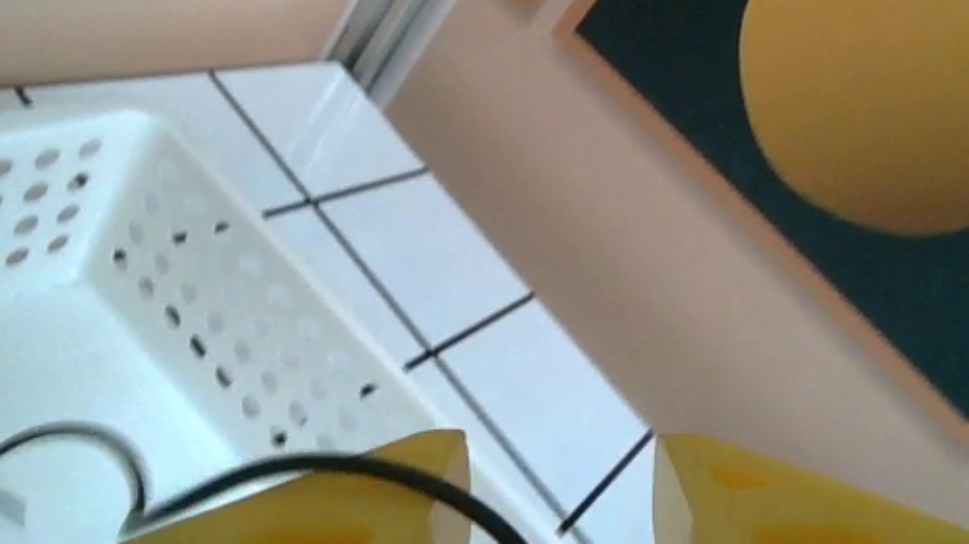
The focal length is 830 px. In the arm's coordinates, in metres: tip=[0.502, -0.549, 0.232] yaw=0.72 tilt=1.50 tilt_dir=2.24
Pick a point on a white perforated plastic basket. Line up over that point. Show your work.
White perforated plastic basket: pixel (96, 282)
Where the gripper would land: below the image
Gap right in the image ≈ -0.076 m
Gap up in the image ≈ 0.176 m
Image right, in the arm's axes = (cos(yaw), sin(yaw)) = (cos(0.72), sin(0.72)) = (0.752, 0.659)
Image up, in the arm's axes = (-sin(yaw), cos(yaw)) = (-0.659, 0.752)
Move = gap right · image right + gap up · image up = -0.076 · (0.752, 0.659) + 0.176 · (-0.659, 0.752) = (-0.173, 0.082) m
New position = tip + move = (0.502, -0.549) + (-0.173, 0.082) = (0.329, -0.467) m
Length of the move = √((-0.173)² + 0.082²) = 0.191 m
Lined up before the move (within 0.02 m)? 0.191 ≥ 0.02, so no
